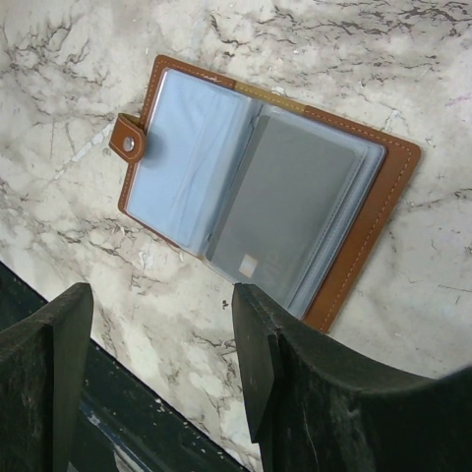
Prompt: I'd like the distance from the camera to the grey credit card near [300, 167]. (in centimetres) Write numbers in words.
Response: twenty-one centimetres

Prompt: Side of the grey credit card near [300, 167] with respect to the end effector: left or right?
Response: right

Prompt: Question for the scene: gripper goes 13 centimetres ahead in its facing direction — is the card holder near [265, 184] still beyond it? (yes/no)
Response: no

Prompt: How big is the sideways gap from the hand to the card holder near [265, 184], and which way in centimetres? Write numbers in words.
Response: right: five centimetres

